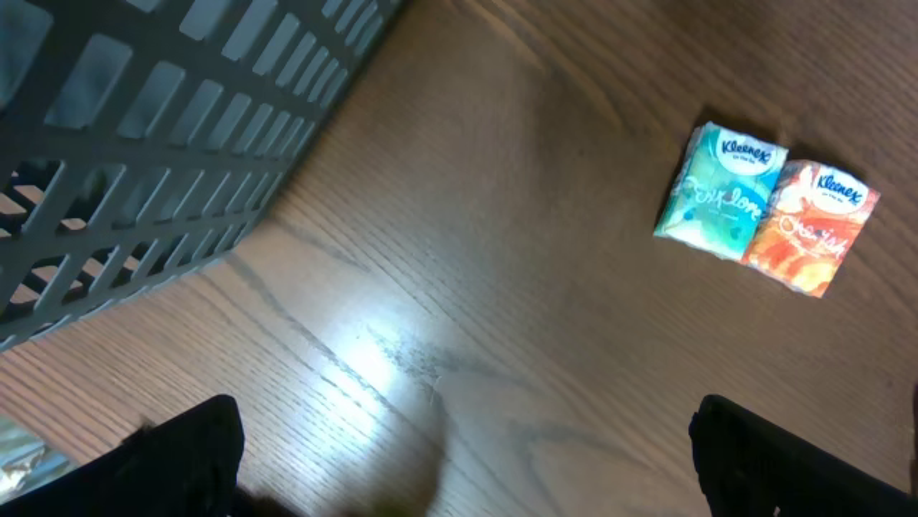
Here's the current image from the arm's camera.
Question: How wide should I open the fingers to get around the green packet at x=715, y=208?
Answer: roughly 0.054 metres

Question: Between the green packet at x=715, y=208 and the grey basket at x=169, y=94, which is at greater depth?
Answer: the green packet

